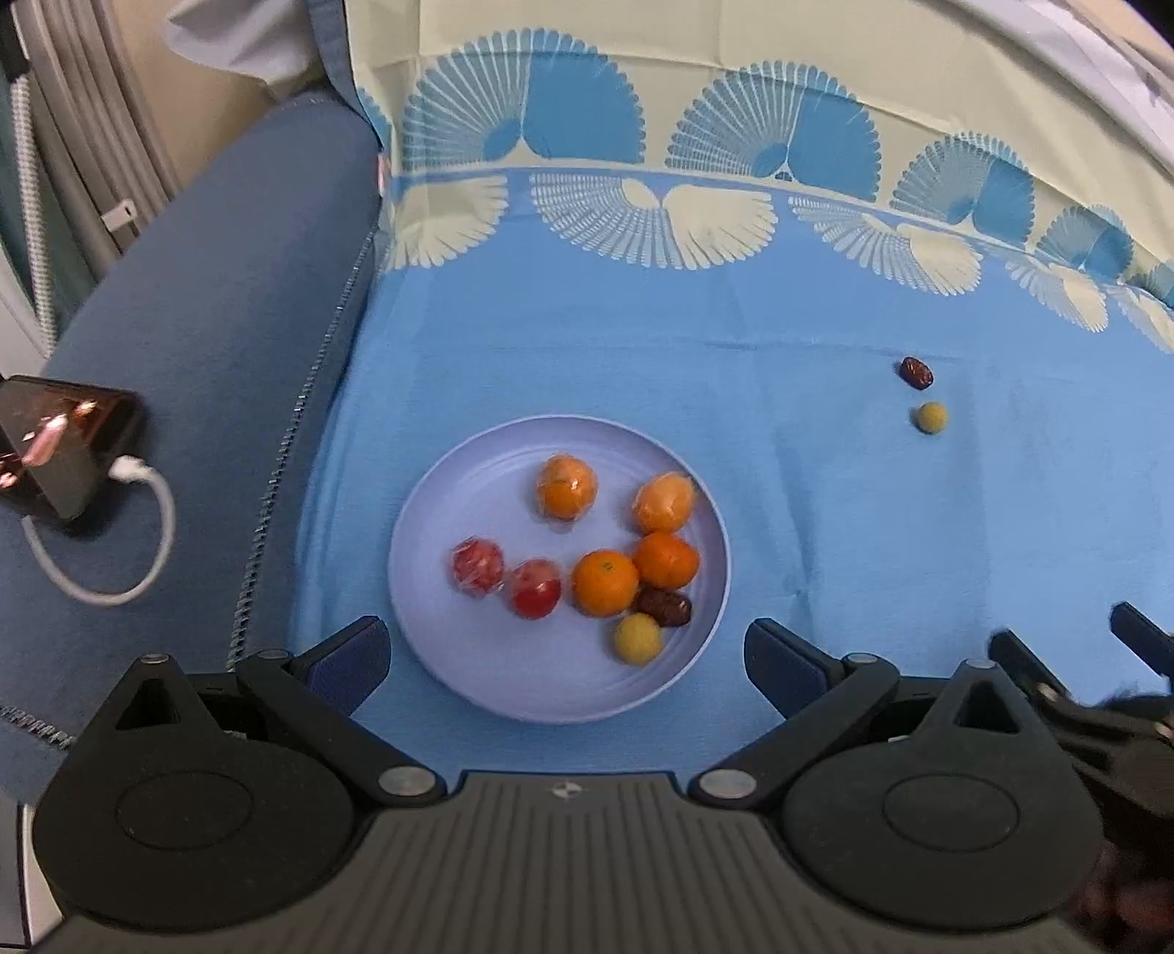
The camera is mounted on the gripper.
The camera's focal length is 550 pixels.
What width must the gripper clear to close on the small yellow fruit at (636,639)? I'd estimate 2.9 cm.
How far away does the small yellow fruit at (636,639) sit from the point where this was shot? I'd estimate 28.9 cm.
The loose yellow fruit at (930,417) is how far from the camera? 38.0 cm or so.
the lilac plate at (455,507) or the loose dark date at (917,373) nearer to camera It looks like the lilac plate is nearer.
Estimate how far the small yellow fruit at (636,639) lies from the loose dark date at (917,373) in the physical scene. approx 34.7 cm
